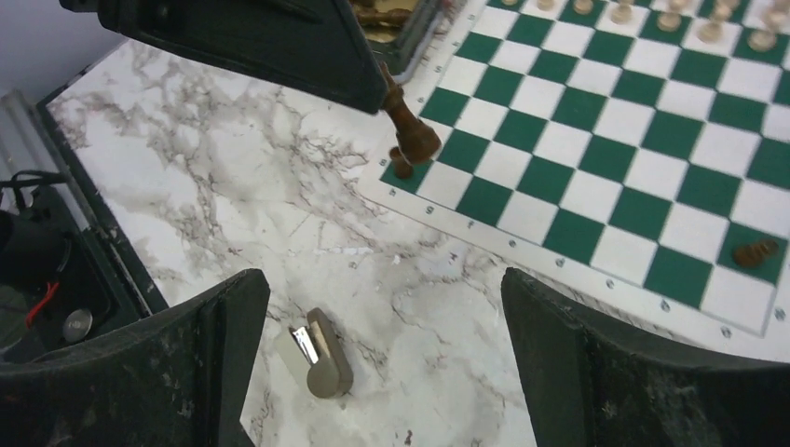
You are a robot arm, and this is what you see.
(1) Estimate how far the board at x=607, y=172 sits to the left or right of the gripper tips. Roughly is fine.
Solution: 17 cm to the right
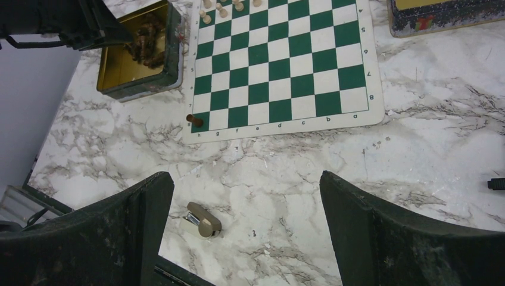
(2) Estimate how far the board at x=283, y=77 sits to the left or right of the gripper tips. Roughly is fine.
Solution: 5 cm to the right
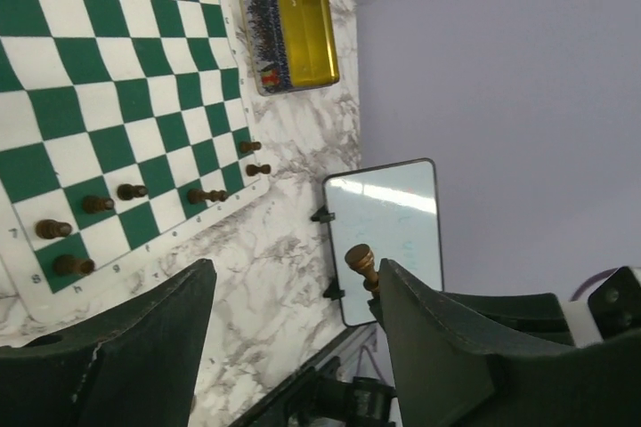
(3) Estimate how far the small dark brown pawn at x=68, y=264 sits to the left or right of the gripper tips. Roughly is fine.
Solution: 18 cm to the left
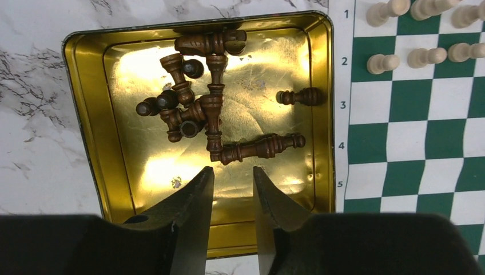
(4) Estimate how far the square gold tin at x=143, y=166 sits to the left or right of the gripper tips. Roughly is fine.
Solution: 8 cm to the left
